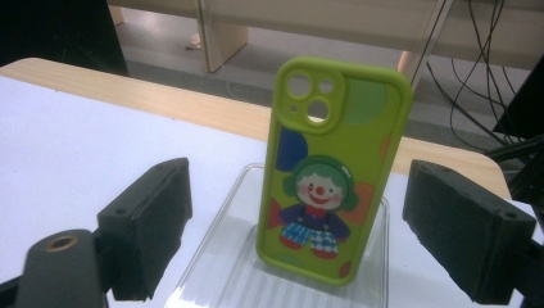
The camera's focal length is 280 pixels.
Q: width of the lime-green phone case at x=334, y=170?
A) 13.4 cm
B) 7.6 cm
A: B
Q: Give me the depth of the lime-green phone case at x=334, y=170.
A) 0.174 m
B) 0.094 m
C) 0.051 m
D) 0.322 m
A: A
